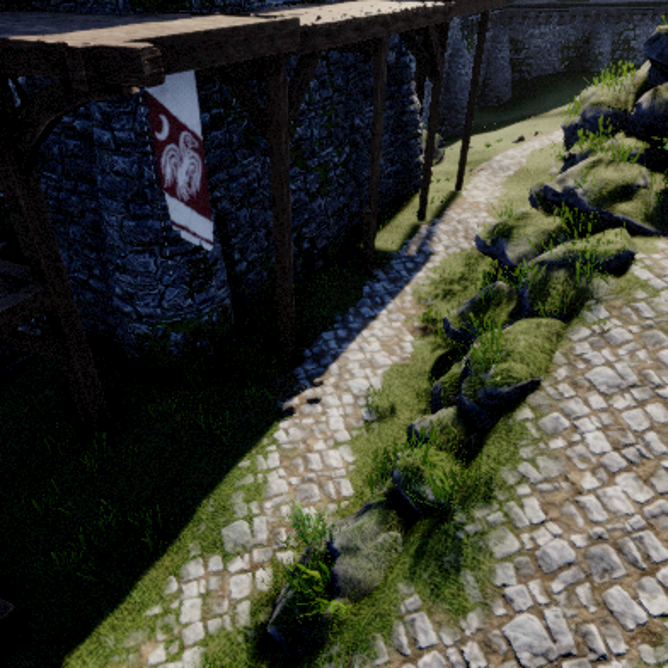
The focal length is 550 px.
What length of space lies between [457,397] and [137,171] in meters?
6.72

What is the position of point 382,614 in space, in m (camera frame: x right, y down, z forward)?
(0.54, 3.15, 5.93)

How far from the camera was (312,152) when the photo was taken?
14.3 m

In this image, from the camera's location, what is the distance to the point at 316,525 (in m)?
7.04

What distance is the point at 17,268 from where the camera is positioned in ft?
27.1

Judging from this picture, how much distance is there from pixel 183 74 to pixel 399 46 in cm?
1179

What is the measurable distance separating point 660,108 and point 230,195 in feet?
34.7

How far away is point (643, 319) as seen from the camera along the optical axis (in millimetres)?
8902

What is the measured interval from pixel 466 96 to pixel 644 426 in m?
31.4

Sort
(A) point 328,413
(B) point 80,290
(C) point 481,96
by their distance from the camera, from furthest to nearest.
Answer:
1. (C) point 481,96
2. (B) point 80,290
3. (A) point 328,413

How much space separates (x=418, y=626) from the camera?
5.80m

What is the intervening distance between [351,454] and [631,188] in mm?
8384

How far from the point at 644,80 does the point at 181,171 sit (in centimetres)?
1440

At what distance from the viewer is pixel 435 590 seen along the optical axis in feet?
19.9

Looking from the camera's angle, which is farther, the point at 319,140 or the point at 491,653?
the point at 319,140

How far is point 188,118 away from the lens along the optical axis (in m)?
7.69

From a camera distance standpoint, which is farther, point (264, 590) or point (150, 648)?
point (264, 590)

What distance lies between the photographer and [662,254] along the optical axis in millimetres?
10294

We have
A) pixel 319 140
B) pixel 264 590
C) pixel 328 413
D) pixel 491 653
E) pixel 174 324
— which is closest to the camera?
pixel 491 653

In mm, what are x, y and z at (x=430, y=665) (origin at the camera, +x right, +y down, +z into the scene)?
(997, 3465, 5503)

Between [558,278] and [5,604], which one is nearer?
[5,604]

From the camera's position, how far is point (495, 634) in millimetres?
5660

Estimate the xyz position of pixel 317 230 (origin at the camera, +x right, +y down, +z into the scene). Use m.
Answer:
(-0.46, -2.72, 14.83)
